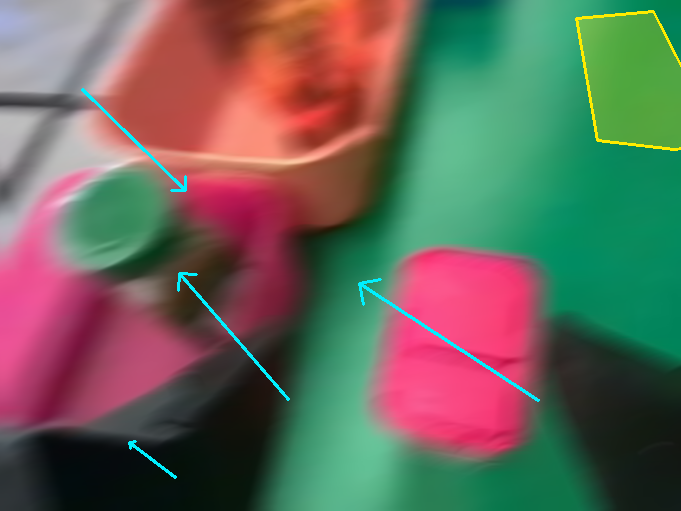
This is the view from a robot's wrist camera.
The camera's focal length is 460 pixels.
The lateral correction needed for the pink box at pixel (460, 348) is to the right.
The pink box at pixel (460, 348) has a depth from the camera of 15.0 centimeters.
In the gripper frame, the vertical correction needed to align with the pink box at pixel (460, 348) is 2.3 centimeters down.
